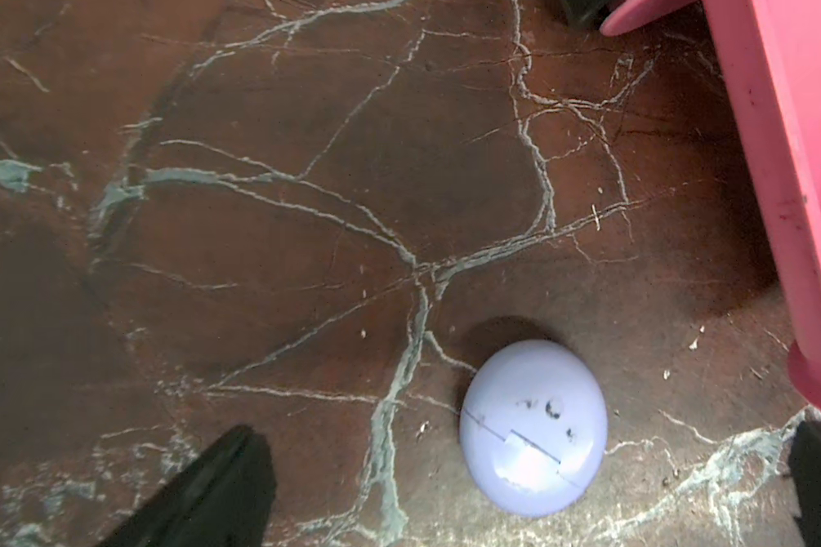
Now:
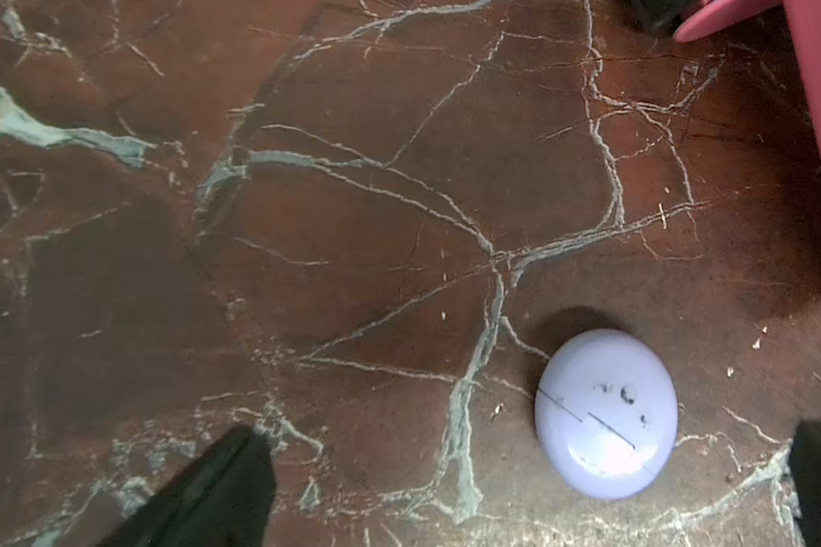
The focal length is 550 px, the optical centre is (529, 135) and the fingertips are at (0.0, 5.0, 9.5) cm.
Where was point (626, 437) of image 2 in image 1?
[551, 452]
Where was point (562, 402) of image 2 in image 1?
[484, 421]
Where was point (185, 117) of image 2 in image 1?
[73, 136]
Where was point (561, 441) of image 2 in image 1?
[485, 460]
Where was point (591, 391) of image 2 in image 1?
[515, 407]
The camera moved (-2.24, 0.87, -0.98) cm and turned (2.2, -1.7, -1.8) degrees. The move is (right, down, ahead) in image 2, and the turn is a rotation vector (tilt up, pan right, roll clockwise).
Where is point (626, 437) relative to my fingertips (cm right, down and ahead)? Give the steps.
Match in image 1: (551, 452)
Lens distortion: small
Without the rotation = (551, 452) rotated by (-2.2, 1.7, 1.8) degrees = (558, 482)
Shift in x = 558 − 626 = -68 px
Pixels from centre = 558 − 529 = 29 px
Depth = (focal length × move right − pixels from centre × move ahead) / shift = (550 × (-2.24) − 29 × (-0.98)) / (-68) = (-1232 − (-28.42)) / (-68) = -1203.58 / (-68) = 17.7 cm
Right of the camera ≈ 3.1 cm
Down from the camera ≈ 9.2 cm
From the fingertips = (right, down, depth) − fingertips = (3.1, 9.2, 17.7) − (0.0, 5.0, 9.5) = (3.1, 4.2, 8.2) cm
Between the fingers? no
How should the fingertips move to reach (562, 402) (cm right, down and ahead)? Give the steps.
Match in image 1: (484, 421)
Lens distortion: small
Without the rotation = (484, 421) rotated by (-2.2, 1.7, 1.8) degrees = (490, 446)
Shift in x = 490 − 562 = -72 px
Pixels from centre = 490 − 529 = -39 px
Depth = (focal length × move right − pixels from centre × move ahead) / shift = (550 × (-2.24) − (-39) × (-0.98)) / (-72) = (-1232 − 38.22) / (-72) = -1270.22 / (-72) = 17.6 cm
Right of the camera ≈ 1.0 cm
Down from the camera ≈ 8.0 cm
From the fingertips = (right, down, depth) − fingertips = (1.0, 8.0, 17.6) − (0.0, 5.0, 9.5) = (1.0, 3.0, 8.1) cm
Between the fingers? no
